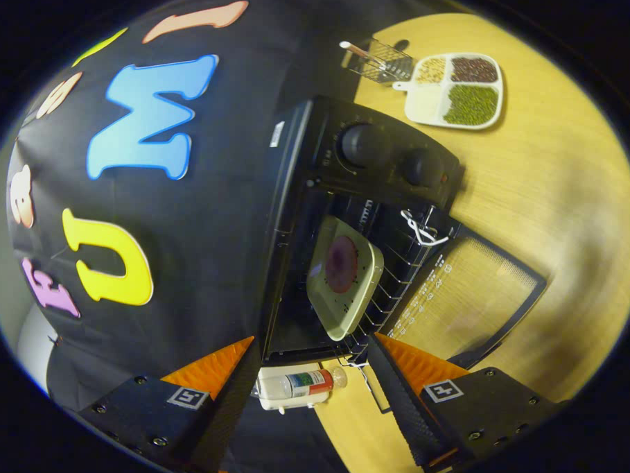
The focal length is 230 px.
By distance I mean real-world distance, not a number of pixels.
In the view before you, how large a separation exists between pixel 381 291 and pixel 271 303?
0.478 ft

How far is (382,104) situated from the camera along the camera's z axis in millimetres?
416

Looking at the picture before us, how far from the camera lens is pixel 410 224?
235mm

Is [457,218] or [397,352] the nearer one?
[397,352]

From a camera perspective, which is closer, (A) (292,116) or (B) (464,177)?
(A) (292,116)

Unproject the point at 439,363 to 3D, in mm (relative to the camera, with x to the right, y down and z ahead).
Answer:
(69, 77, 88)

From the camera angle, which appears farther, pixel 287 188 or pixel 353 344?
pixel 353 344

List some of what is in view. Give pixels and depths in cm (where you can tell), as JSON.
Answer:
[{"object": "black electric oven", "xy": [380, 149], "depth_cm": 16.5}, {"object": "wire basket", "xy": [380, 58]}, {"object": "wooden table", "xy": [556, 200]}]

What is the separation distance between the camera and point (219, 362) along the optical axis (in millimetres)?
98

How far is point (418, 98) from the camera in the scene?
11.51 inches

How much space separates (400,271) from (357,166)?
0.493 feet

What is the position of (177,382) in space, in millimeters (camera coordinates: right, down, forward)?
(-65, 78, 68)

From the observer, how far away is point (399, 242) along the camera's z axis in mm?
262

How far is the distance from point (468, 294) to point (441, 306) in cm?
4.7

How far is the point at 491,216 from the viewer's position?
0.202m

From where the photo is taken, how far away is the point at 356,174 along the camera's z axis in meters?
0.186

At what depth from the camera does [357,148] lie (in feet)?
0.521

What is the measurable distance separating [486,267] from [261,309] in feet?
0.840
